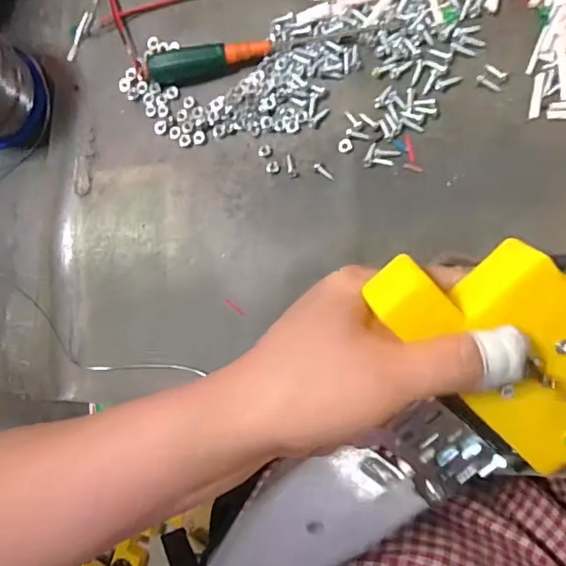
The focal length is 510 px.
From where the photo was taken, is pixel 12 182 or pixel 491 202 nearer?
pixel 491 202

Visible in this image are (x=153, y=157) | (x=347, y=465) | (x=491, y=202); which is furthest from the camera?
(x=153, y=157)

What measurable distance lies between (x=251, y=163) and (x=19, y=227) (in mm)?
151

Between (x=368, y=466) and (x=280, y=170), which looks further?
(x=280, y=170)

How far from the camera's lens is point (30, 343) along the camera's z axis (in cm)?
31.6

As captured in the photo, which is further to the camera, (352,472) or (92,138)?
(92,138)

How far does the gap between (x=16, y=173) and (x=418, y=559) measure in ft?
1.146

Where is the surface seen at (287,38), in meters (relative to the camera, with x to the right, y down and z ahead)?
(0.002, -0.140, 0.309)

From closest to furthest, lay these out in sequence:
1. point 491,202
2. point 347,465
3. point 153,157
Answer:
point 347,465 → point 491,202 → point 153,157

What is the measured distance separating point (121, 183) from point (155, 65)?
0.074 m

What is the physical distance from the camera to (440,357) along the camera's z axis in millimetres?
183

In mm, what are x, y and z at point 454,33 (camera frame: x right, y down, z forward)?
(95, -137, 297)

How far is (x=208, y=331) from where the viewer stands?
30.3 centimetres

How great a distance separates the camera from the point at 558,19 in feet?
0.944

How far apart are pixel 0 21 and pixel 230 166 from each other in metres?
0.172

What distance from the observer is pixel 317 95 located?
305mm

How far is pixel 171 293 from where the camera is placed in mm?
309

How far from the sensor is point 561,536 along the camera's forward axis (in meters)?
0.360

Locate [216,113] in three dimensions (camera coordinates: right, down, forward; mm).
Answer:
(-40, -99, 312)

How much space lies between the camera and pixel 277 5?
317 millimetres

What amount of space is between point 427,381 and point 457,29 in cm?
21.4

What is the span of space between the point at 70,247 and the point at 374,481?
222 millimetres

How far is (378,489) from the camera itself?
0.238m
